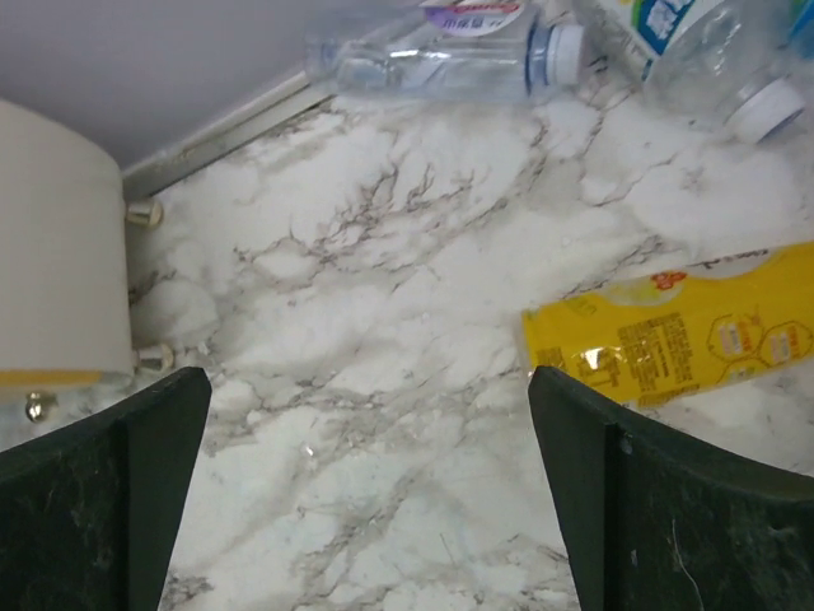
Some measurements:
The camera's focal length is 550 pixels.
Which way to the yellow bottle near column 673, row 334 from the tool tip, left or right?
Right.

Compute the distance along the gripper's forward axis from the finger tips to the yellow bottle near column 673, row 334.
7.8 cm.

